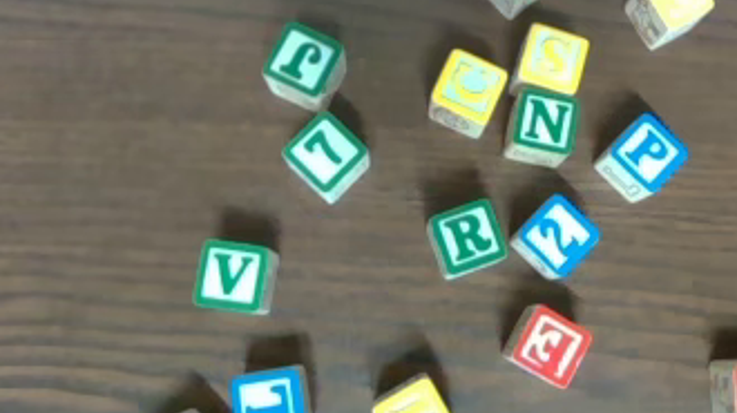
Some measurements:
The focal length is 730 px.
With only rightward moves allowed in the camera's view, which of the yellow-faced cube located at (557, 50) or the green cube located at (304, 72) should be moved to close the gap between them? the green cube
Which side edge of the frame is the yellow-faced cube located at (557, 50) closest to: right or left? right
